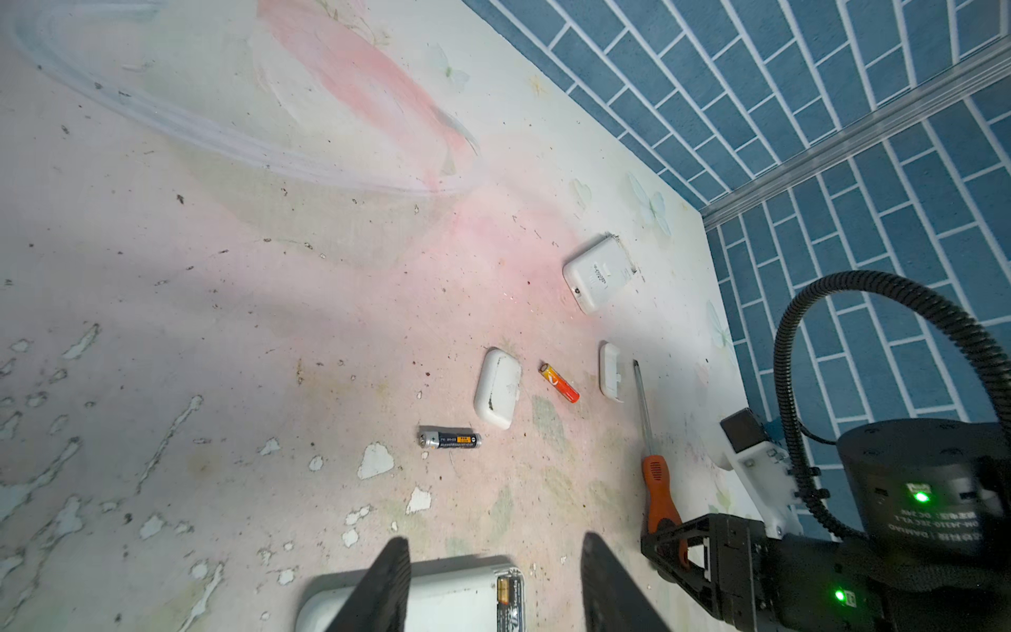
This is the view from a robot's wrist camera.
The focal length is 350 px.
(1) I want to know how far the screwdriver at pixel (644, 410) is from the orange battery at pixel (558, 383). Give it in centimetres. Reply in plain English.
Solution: From the screwdriver at pixel (644, 410) to the orange battery at pixel (558, 383) it is 14 centimetres.
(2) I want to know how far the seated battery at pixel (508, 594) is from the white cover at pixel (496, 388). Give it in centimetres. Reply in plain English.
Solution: From the seated battery at pixel (508, 594) to the white cover at pixel (496, 388) it is 12 centimetres.
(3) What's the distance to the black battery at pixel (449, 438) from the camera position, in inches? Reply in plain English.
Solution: The distance from the camera to the black battery at pixel (449, 438) is 9 inches.
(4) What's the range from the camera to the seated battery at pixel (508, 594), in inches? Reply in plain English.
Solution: From the viewpoint of this photo, the seated battery at pixel (508, 594) is 9 inches away.
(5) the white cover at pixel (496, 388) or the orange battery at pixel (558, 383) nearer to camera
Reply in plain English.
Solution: Between the orange battery at pixel (558, 383) and the white cover at pixel (496, 388), the nearer to the camera turns out to be the white cover.
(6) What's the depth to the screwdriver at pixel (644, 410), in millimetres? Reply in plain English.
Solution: From the lens, the screwdriver at pixel (644, 410) is about 394 millimetres away.
